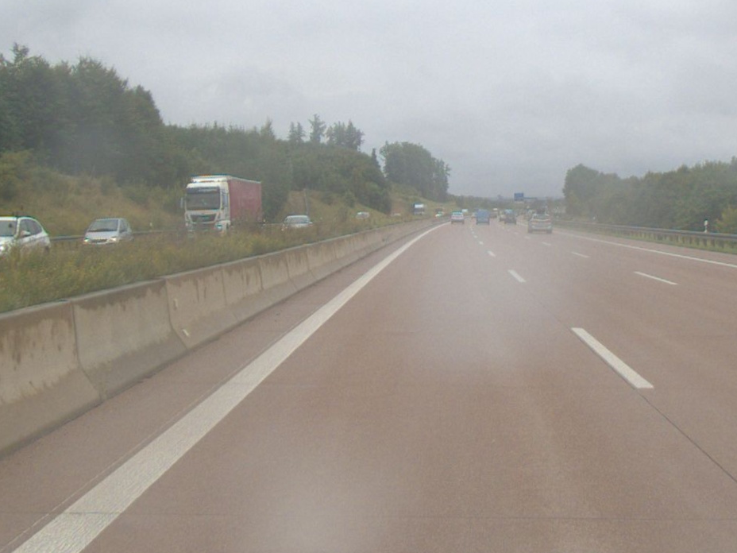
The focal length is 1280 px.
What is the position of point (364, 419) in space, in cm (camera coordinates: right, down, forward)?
(-2, 102, 966)

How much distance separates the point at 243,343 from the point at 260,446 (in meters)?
6.57

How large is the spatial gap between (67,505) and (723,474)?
3.75m

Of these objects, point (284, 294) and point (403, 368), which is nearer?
point (403, 368)

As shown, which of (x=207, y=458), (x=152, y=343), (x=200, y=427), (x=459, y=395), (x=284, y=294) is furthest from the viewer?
(x=284, y=294)

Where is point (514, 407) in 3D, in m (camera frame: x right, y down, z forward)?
(1.15, 0.99, 10.10)

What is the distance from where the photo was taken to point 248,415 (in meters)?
9.83

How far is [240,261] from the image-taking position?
19.2 m

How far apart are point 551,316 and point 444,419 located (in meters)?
9.61

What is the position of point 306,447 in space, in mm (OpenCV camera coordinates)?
(-407, 1072, 8596)

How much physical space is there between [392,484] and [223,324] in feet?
29.4

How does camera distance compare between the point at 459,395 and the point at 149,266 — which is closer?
the point at 459,395

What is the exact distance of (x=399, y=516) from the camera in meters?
6.62

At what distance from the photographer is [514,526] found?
6408 millimetres

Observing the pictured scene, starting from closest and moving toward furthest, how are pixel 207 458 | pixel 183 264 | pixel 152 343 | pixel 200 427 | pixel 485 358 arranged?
pixel 207 458 < pixel 200 427 < pixel 152 343 < pixel 485 358 < pixel 183 264

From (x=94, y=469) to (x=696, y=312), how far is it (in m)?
13.9

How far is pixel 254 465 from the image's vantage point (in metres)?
7.96

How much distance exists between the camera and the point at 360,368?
12.7 m

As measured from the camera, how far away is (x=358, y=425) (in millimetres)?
9402

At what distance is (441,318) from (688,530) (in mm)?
12406

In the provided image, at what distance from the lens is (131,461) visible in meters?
8.02

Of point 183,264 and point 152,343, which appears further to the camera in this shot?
point 183,264

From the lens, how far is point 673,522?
20.8 feet
